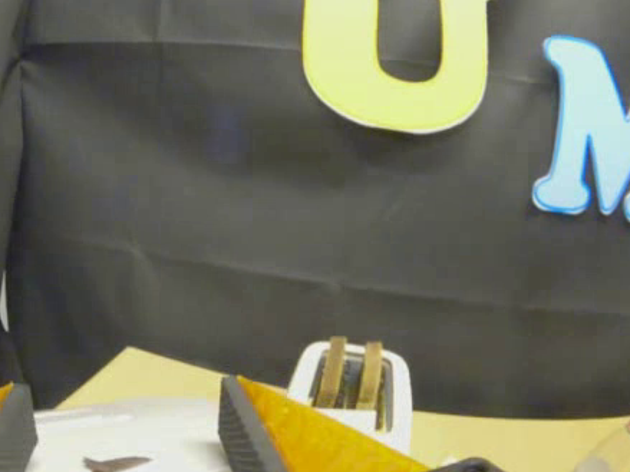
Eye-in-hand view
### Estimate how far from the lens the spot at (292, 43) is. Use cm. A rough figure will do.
59 cm

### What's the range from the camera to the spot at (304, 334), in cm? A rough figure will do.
68 cm

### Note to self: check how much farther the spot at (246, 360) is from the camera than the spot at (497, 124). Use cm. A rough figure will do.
9 cm

